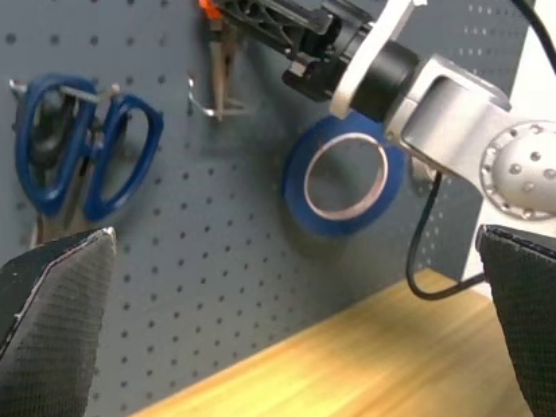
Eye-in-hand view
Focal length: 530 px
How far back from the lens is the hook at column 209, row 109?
14.8 inches
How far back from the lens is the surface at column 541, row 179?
11.2 inches
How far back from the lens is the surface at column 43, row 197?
11.3 inches
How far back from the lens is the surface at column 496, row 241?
4.0 inches
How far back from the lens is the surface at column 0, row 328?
2.5 inches
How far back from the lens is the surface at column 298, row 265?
20.5 inches
